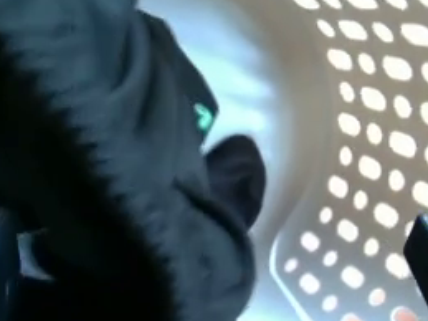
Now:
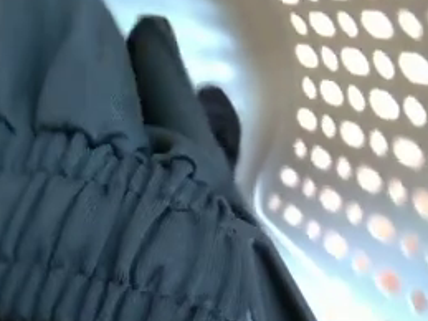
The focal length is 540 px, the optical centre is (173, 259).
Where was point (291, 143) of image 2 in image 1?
[317, 207]
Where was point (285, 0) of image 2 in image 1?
[336, 64]
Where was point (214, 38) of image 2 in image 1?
[252, 87]
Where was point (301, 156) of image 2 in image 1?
[326, 222]
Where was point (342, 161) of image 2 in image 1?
[371, 237]
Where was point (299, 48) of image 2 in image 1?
[343, 114]
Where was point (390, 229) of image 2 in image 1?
[414, 320]
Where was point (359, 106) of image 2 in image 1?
[398, 188]
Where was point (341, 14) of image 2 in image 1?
[396, 91]
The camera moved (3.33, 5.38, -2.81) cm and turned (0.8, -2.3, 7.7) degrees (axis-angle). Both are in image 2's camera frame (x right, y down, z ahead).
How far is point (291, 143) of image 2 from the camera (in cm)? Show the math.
Same point in image 1: (317, 207)
Lens distortion: small
With the camera's turn undone = (317, 207) rotated by (-0.8, 2.3, -7.7) degrees = (332, 194)
Parallax in y = 194 - 143 = 51 px
Pixels from centre = 194 - 259 = -65 px
Depth = (focal length * move down - pixels from centre * move ahead) / parallax = (540 * 5.38 - (-65) * (-2.81)) / 51 = (2905.2 - 182.65) / 51 = 2722.55 / 51 = 53.4 cm
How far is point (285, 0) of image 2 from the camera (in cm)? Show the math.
Same point in image 1: (336, 64)
Lens distortion: small
With the camera's turn undone = (336, 64) rotated by (-0.8, 2.3, -7.7) degrees = (332, 49)
Parallax in y = 49 - 0 = 49 px
Pixels from centre = 49 - 259 = -210 px
Depth = (focal length * move down - pixels from centre * move ahead) / parallax = (540 * 5.38 - (-210) * (-2.81)) / 49 = (2905.2 - 590.1) / 49 = 2315.1 / 49 = 47.2 cm
